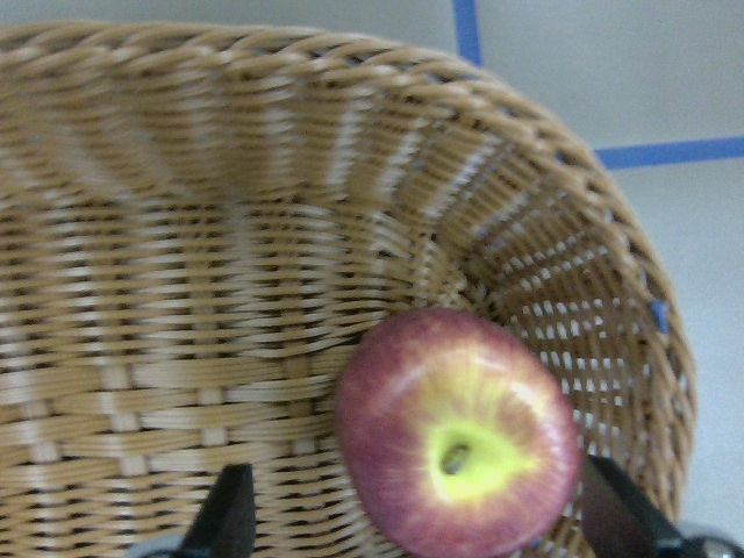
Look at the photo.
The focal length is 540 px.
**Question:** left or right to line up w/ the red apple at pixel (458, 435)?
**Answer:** right

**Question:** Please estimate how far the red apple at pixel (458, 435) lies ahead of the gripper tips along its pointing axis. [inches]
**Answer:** 0.2

